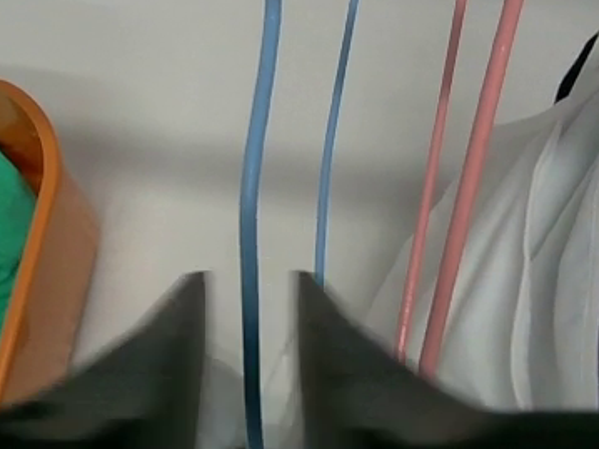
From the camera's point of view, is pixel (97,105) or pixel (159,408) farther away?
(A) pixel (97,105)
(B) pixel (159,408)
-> A
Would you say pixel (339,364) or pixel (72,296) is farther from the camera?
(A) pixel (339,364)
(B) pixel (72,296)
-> B
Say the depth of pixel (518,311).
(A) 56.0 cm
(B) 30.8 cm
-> B
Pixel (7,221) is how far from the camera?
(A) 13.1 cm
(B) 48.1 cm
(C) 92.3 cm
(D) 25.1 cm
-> B
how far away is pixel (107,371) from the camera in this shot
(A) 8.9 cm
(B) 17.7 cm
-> A
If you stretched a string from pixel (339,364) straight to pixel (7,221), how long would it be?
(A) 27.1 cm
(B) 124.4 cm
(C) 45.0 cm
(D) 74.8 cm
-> C
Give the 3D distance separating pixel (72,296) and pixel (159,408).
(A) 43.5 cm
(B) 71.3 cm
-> A
